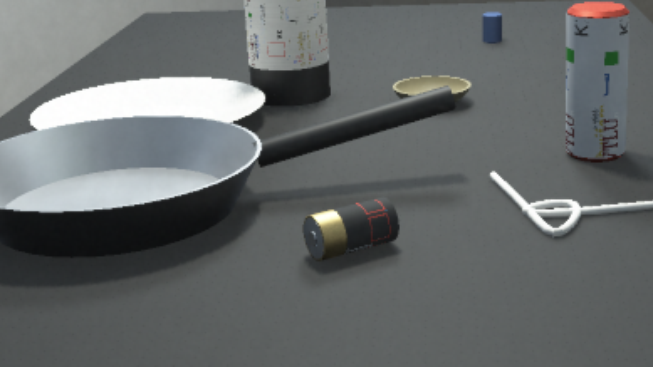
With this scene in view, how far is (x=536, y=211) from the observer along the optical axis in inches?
31.64

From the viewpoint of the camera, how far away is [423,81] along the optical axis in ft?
3.80

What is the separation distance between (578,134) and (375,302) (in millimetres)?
319

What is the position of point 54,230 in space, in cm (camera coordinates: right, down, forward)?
(-19.1, 3.3, 76.6)

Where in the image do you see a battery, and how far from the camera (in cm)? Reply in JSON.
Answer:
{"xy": [351, 228], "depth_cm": 74.6}

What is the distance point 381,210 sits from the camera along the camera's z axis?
2.494 ft

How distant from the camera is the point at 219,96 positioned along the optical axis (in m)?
1.16

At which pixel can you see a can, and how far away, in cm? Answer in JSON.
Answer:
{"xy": [596, 81], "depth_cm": 89.1}

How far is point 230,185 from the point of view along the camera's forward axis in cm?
80.9

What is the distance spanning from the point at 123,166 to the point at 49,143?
0.217 feet

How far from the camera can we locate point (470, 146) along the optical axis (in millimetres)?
981

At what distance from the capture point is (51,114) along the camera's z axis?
1.10m

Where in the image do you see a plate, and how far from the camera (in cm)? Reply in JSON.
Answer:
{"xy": [153, 101], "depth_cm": 117.0}

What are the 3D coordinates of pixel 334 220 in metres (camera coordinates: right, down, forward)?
(0.006, 0.026, 0.745)

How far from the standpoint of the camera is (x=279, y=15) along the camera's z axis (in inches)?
43.90

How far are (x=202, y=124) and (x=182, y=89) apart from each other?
0.24 m
